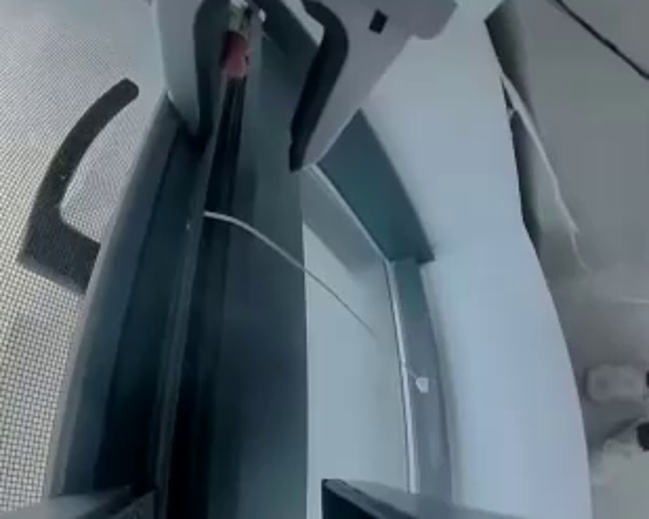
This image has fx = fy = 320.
Let me know the depth of the surface at x=379, y=499. Use millimeters. Return JSON.
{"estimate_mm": 63}

closer one? the surface at x=389, y=404 / the surface at x=328, y=70
Return JSON.
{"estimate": "surface at x=328, y=70"}

From the camera's viewpoint, is the surface at x=496, y=295 closer in than the surface at x=198, y=200? Return JSON.
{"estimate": false}

Say the depth of the surface at x=194, y=307. Use millimeters. Return JSON.
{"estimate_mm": 105}

Need depth of the surface at x=452, y=400 from the camera. Use millimeters. Return JSON.
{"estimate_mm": 688}

